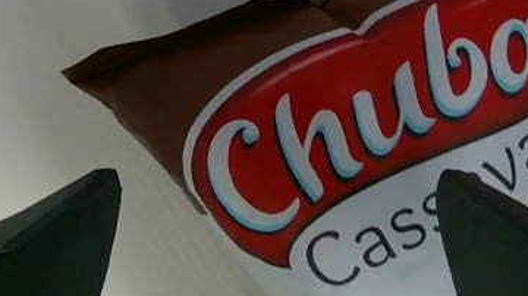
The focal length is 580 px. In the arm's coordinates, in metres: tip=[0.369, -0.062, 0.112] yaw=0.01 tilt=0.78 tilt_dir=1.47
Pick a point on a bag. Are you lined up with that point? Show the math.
Bag: pixel (310, 122)
Spot straight below the gripper: (265, 161)
Gap right in the picture ~ 0.014 m
Gap up in the picture ~ 0.012 m
Picture right, in the arm's axes = (cos(yaw), sin(yaw)) = (cos(0.01), sin(0.01)) = (1.000, 0.010)
Picture up, in the arm's axes = (-sin(yaw), cos(yaw)) = (-0.010, 1.000)
Move = gap right * picture right + gap up * picture up = 0.014 * (1.000, 0.010) + 0.012 * (-0.010, 1.000) = (0.014, 0.012) m
New position = tip + move = (0.369, -0.062) + (0.014, 0.012) = (0.383, -0.050) m
Length of the move = sqrt(0.014**2 + 0.012**2) = 0.018 m
Lined up (within 0.02 m)? 0.018 < 0.02, so yes
